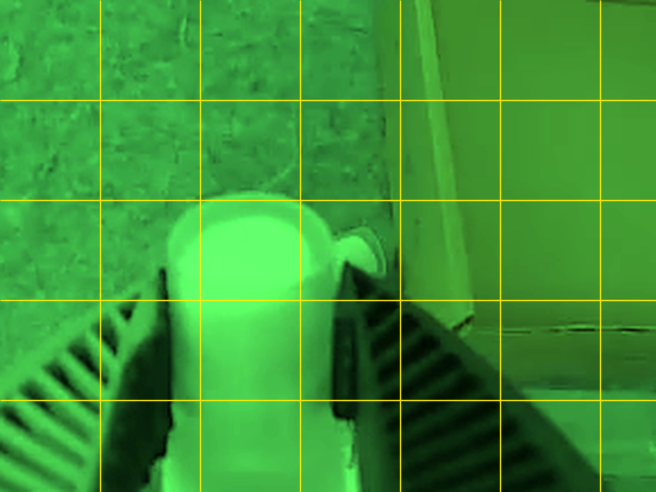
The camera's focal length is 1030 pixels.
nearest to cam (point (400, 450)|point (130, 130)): point (400, 450)
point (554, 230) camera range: 39.9 centimetres
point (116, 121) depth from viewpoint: 39.9 centimetres
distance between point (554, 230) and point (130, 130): 16.9 centimetres
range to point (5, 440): 9.8 centimetres
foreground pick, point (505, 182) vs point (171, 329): point (171, 329)
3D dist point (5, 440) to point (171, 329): 3.4 centimetres
